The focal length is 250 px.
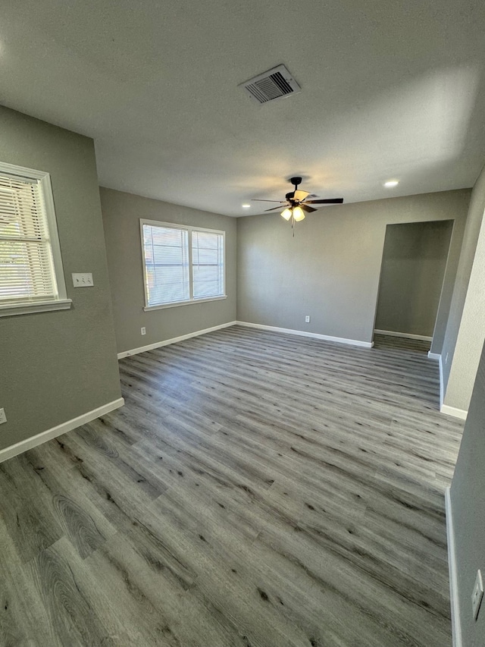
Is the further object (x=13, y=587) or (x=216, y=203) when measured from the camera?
(x=216, y=203)

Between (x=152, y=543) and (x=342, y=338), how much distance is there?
4549 millimetres

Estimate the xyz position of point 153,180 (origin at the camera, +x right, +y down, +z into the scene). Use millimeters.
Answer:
(-1174, -1888, 3318)

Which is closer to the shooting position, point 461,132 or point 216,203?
point 461,132

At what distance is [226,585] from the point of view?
1.23 meters

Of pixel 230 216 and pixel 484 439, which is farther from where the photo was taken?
pixel 230 216

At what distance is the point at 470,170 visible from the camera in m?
2.87

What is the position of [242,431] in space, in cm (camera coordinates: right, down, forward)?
(0, 101, 237)

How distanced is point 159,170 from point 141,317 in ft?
7.74

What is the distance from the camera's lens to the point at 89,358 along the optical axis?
96.5 inches

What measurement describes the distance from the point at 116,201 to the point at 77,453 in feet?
11.2

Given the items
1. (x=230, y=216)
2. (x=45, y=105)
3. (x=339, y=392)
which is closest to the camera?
(x=45, y=105)

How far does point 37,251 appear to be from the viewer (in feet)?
6.70

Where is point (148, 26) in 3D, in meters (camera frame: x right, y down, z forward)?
(-0.44, -1.41, 1.20)

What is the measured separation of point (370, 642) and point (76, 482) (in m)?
1.89

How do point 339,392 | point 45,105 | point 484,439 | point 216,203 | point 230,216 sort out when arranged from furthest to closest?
point 230,216, point 216,203, point 339,392, point 45,105, point 484,439

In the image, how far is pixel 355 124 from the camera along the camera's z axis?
1972 mm

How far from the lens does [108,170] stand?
299 centimetres

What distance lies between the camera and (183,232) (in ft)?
15.7

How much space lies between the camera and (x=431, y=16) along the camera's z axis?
1.12 m

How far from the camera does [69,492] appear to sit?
1723mm

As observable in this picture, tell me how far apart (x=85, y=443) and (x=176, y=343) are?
9.42 feet

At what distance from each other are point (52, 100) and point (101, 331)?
1.80m
